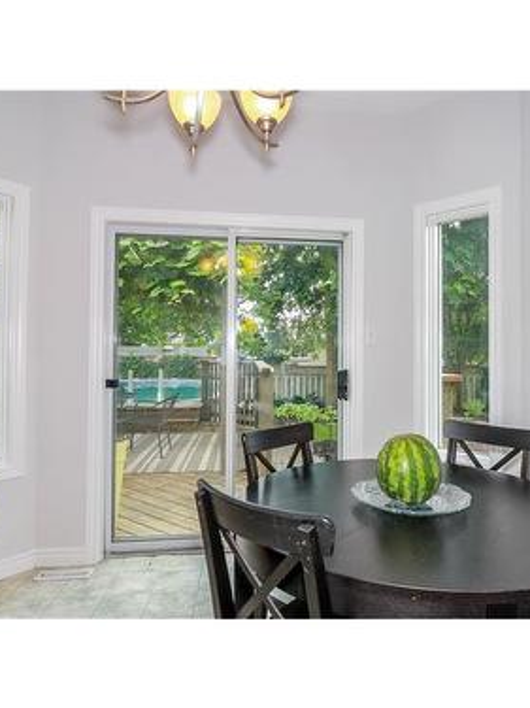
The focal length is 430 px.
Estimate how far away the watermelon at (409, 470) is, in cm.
124.1
